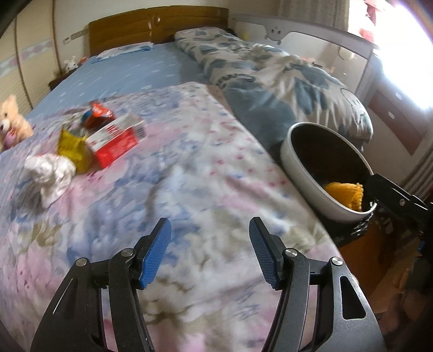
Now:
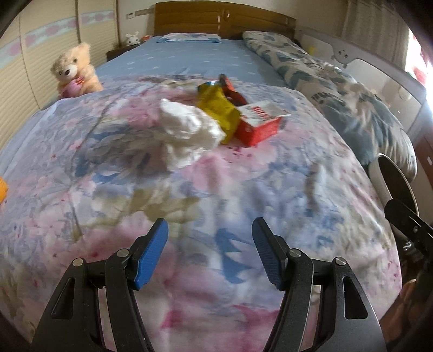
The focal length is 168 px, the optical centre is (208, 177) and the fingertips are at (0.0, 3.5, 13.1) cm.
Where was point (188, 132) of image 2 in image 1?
[45, 176]
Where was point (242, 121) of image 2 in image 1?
[89, 148]
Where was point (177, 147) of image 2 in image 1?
[48, 187]
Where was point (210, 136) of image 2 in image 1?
[57, 175]
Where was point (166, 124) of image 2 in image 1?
[33, 174]
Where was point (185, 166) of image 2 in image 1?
[54, 201]
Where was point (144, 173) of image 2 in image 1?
[38, 211]
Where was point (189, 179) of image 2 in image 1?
[58, 211]
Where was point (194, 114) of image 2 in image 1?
[46, 161]
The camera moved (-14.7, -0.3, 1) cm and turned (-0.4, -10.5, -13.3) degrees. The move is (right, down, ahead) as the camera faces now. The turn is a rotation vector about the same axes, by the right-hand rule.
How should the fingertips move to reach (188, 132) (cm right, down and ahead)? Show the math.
Same point in image 1: (45, 176)
Lens distortion: too large to triangulate
Depth ≈ 15.3 cm
Right of the camera ≈ -1.9 cm
Down from the camera ≈ -4.3 cm
Offset = (right, down, depth) − fingertips = (-1.9, -4.3, 15.3) − (0.0, 3.5, 13.1) = (-1.9, -7.8, 2.2) cm
Would the fingertips close on that exact spot? no
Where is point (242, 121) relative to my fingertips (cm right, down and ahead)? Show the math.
Same point in image 1: (89, 148)
Lens distortion: too large to triangulate
Depth ≈ 19.0 cm
Right of the camera ≈ 4.0 cm
Down from the camera ≈ -6.8 cm
Offset = (right, down, depth) − fingertips = (4.0, -6.8, 19.0) − (0.0, 3.5, 13.1) = (4.0, -10.3, 5.9) cm
Would the fingertips close on that exact spot? no
